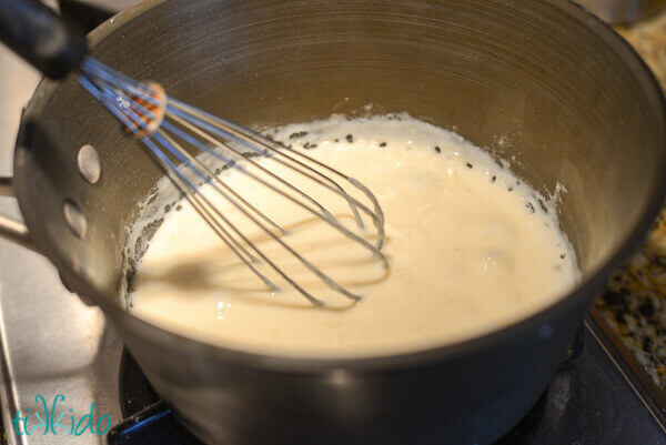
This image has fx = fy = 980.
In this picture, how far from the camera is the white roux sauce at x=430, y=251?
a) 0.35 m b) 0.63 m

a

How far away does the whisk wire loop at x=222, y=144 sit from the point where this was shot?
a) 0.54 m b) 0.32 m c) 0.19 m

b

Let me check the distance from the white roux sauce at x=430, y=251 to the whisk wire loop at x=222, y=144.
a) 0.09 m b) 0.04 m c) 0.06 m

a

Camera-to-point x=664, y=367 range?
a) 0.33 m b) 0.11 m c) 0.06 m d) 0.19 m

a

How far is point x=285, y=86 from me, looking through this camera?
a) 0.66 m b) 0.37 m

b

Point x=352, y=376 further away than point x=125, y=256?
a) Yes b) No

b

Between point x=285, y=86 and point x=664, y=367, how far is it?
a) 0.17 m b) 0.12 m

a

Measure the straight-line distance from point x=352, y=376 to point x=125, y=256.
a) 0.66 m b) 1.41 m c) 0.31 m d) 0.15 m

d

